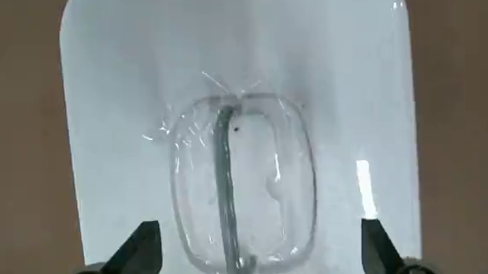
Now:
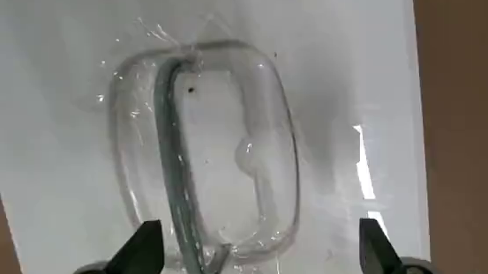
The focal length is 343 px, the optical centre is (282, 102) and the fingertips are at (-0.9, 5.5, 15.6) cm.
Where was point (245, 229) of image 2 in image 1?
[270, 244]
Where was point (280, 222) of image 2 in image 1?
[298, 240]
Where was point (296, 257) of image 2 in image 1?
[310, 271]
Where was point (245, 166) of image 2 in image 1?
[274, 193]
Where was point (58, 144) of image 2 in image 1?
[127, 165]
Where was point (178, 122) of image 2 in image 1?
[229, 154]
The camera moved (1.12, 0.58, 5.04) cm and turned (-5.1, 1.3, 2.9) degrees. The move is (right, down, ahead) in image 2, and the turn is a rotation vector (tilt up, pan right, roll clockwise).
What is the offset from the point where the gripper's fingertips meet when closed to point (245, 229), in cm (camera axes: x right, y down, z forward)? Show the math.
Match in image 1: (270, 244)
Lens distortion: small
Without the rotation = (270, 244) rotated by (5.1, -1.3, -2.9) degrees = (269, 210)
Parallax in x = 269 - 245 = 24 px
Pixels from centre = 269 - 282 = -13 px
Depth = (focal length * move right - pixels from centre * move ahead) / parallax = (343 * 1.12 - (-13) * 5.04) / 24 = (384.16 - (-65.52)) / 24 = 449.68 / 24 = 18.7 cm
Right of the camera = (x - centre x) * depth / focal length = (245 - 282) * 18.7 / 343 = -2.0 cm
Down from the camera = (y - centre y) * depth / focal length = (229 - 102) * 18.7 / 343 = 6.9 cm
From the fingertips = (right, down, depth) - fingertips = (-2.0, 6.9, 18.7) - (-0.9, 5.5, 15.6) = (-1.1, 1.4, 3.1) cm
Between the fingers? no
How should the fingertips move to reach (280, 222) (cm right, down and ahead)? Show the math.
Match in image 1: (298, 240)
Lens distortion: small
Without the rotation = (298, 240) rotated by (5.1, -1.3, -2.9) degrees = (296, 205)
Parallax in y = 205 - 222 = -17 px
Pixels from centre = 205 - 102 = 103 px
Depth = (focal length * move down - pixels from centre * move ahead) / parallax = (343 * 0.58 - 103 * 5.04) / (-17) = (198.94 - 519.12) / (-17) = -320.18 / (-17) = 18.8 cm
Right of the camera = (x - centre x) * depth / focal length = (280 - 282) * 18.8 / 343 = -0.1 cm
Down from the camera = (y - centre y) * depth / focal length = (222 - 102) * 18.8 / 343 = 6.6 cm
From the fingertips = (right, down, depth) - fingertips = (-0.1, 6.6, 18.8) - (-0.9, 5.5, 15.6) = (0.8, 1.1, 3.2) cm
Between the fingers? no
